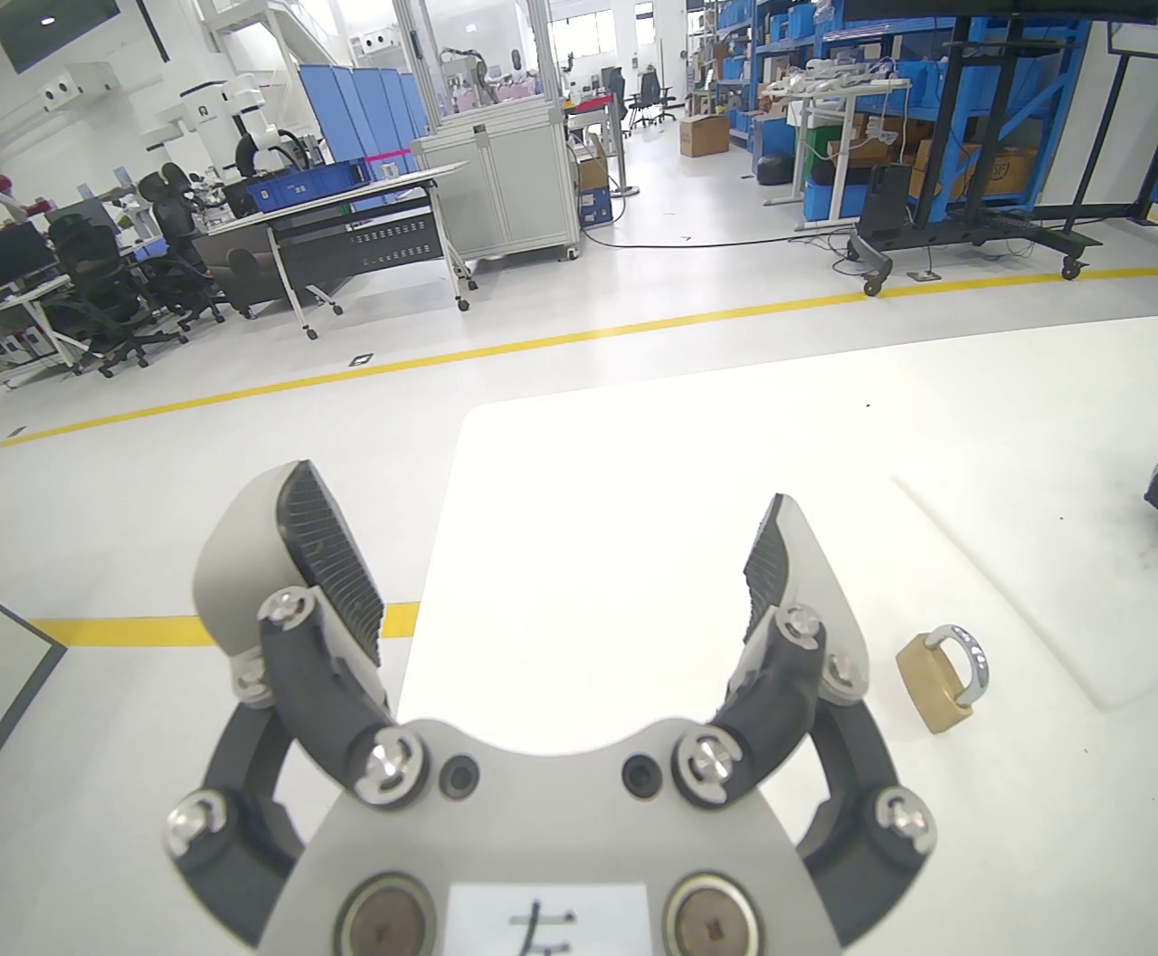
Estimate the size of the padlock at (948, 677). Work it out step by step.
Real size ≈ 4.4 cm
Endpoints: (926, 633), (968, 716)
Size in pixels = √((968 − 926)² + (716 − 633)²) = 93 px
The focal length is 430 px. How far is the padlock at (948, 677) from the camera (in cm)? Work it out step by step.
Depth = focal length × real size / size in pixels = 430 × 4.4 / 93 = 20.3 cm
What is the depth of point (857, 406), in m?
0.41
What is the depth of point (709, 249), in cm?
274.6
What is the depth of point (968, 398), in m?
0.39
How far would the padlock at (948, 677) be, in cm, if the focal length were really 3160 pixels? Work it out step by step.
Depth = focal length × real size / size in pixels = 3160 × 4.4 / 93 = 149.5 cm
